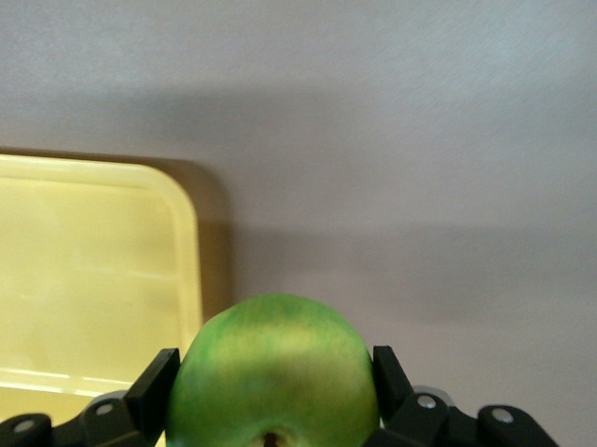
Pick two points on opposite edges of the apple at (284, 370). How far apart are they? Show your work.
Real size ~ 7.1 cm
Endpoints: (179, 370), (371, 370)
Size in pixels = 371 - 179 = 192 px
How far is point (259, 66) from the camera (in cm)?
22.5
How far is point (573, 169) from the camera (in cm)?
23.0
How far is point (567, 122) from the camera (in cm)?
22.0
